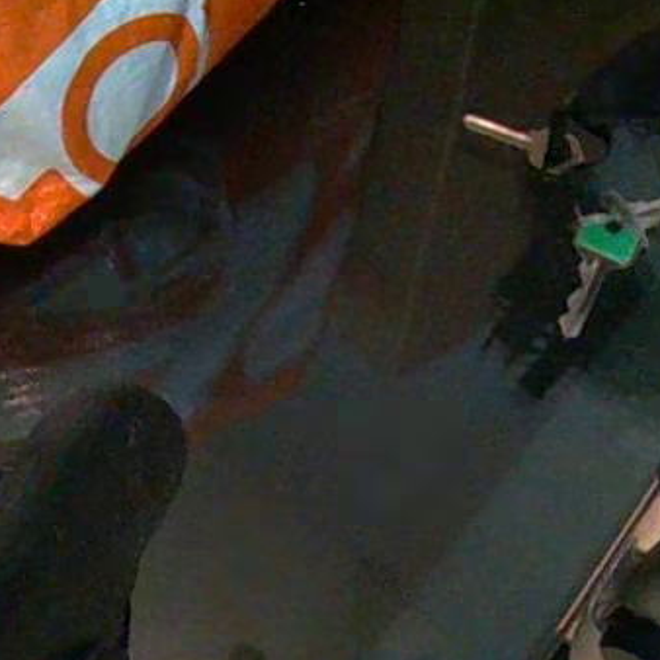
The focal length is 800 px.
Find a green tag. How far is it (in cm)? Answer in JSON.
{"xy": [608, 241], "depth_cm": 27.0}
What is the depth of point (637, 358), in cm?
25.7
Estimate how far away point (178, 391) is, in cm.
24.4
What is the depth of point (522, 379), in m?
0.252
